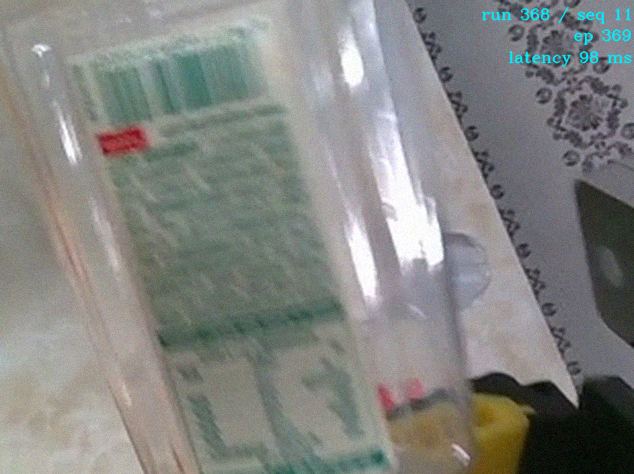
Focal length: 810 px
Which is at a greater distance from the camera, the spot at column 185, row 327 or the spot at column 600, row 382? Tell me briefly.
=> The spot at column 600, row 382, by depth.
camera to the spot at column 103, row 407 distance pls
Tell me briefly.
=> 37 centimetres, roughly.
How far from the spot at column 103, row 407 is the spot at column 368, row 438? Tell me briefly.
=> It comes to 27 centimetres.
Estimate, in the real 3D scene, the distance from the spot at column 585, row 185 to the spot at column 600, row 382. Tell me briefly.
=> They're about 6 centimetres apart.
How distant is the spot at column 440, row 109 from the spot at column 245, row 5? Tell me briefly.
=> My estimate is 57 centimetres.
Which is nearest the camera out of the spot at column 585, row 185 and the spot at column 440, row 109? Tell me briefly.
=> The spot at column 585, row 185.
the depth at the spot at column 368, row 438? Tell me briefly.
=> Somewhere near 12 centimetres.
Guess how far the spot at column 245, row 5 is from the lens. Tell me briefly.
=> Estimated at 10 centimetres.
